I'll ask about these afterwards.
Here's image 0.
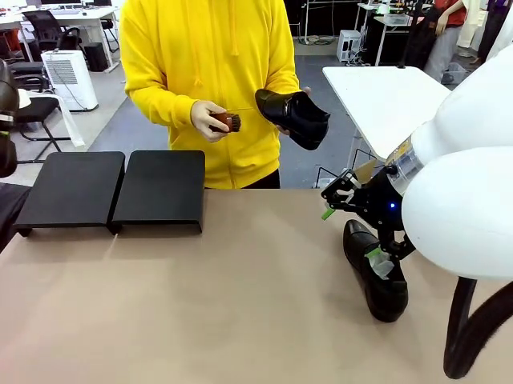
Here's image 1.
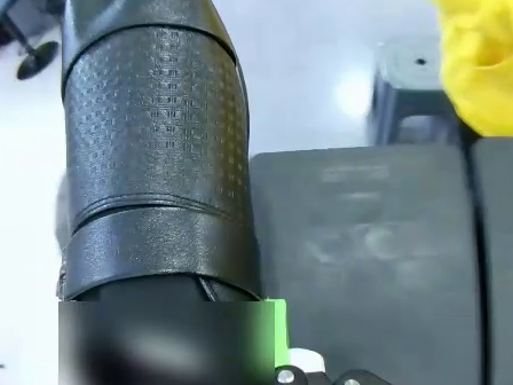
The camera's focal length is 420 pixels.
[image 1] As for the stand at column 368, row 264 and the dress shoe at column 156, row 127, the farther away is the stand.
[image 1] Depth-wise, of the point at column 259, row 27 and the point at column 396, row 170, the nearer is the point at column 396, row 170.
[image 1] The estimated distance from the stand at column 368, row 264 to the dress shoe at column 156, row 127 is 0.282 meters.
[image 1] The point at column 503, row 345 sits 0.310 meters from the camera.
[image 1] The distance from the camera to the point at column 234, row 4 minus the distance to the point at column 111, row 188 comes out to 2.159 meters.
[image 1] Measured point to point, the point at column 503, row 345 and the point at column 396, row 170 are 0.192 meters apart.
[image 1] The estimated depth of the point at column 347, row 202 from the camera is 0.375 meters.
